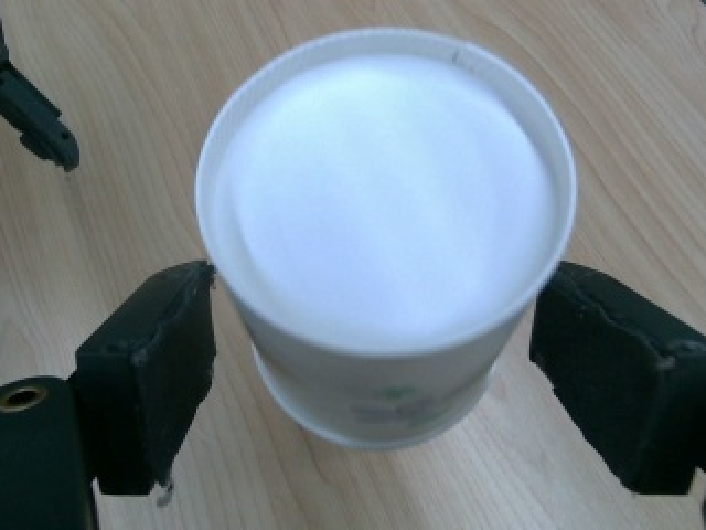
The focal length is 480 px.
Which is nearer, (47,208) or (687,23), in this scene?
(47,208)

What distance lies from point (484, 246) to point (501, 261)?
0.037ft

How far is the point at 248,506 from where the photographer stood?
0.22m

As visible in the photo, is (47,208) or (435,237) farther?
(47,208)

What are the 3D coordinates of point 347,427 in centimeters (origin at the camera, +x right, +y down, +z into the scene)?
(-0.1, 4.1, 12.2)

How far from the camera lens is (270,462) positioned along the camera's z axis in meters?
0.23

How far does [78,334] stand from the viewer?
25.3cm

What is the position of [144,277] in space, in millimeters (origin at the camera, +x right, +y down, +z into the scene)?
(-116, 7, 263)

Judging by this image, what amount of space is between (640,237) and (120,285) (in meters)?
0.29

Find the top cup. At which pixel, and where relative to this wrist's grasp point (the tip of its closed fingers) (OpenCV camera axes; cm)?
(387, 208), offset (0.2, -1.8, -1.7)

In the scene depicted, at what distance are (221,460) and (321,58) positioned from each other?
19.5 centimetres

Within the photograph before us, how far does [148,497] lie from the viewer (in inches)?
8.76

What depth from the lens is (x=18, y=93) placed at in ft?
0.57

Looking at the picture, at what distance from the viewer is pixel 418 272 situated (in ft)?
0.30

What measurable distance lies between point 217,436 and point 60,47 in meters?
0.29

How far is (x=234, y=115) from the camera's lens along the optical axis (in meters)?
0.10

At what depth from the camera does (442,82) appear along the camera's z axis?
0.10 metres

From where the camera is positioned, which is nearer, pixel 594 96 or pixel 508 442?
pixel 508 442
